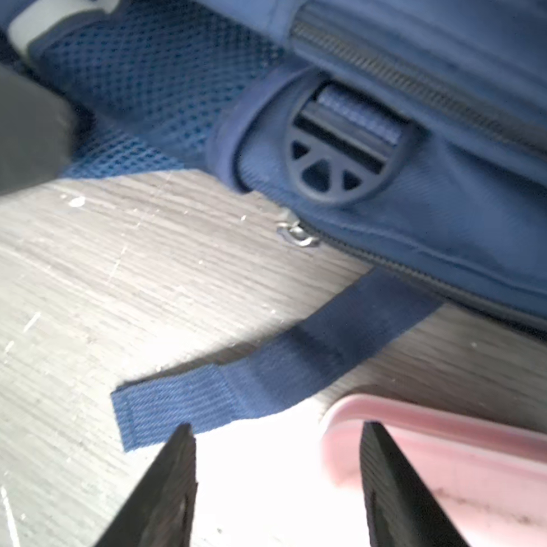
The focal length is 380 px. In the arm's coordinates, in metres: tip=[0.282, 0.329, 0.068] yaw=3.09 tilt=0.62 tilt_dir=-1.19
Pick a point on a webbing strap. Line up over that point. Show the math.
Webbing strap: pixel (267, 382)
Spot straight below the gripper: (316, 382)
Error right in the picture ≈ -0.019 m
Error up in the picture ≈ -0.001 m
Picture right, in the arm's axes = (cos(yaw), sin(yaw)) = (cos(3.09), sin(3.09)) = (-0.999, 0.052)
Picture up, in the arm's axes = (-sin(yaw), cos(yaw)) = (-0.052, -0.999)
Move = error right × picture right + error up × picture up = -0.019 × (-0.999, 0.052) + (-0.001) × (-0.052, -0.999) = (0.019, 0.000) m
New position = tip + move = (0.282, 0.329) + (0.019, 0.000) = (0.301, 0.329) m
Length of the move = √(0.019² + 0.000²) = 0.019 m
Already lined up (within 0.02 m)? 0.019 < 0.02, so yes
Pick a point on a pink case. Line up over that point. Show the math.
Pink case: pixel (464, 468)
Spot straight below the gripper: (316, 382)
Error right in the picture ≈ 0.047 m
Error up in the picture ≈ -0.013 m
Picture right, in the arm's axes = (cos(yaw), sin(yaw)) = (cos(3.09), sin(3.09)) = (-0.999, 0.052)
Picture up, in the arm's axes = (-sin(yaw), cos(yaw)) = (-0.052, -0.999)
Move = error right × picture right + error up × picture up = 0.047 × (-0.999, 0.052) + (-0.013) × (-0.052, -0.999) = (-0.046, 0.015) m
New position = tip + move = (0.282, 0.329) + (-0.046, 0.015) = (0.236, 0.344) m
Length of the move = √((-0.046)² + 0.015²) = 0.048 m
Already lined up (within 0.02 m)? 0.048 ≥ 0.02, so no
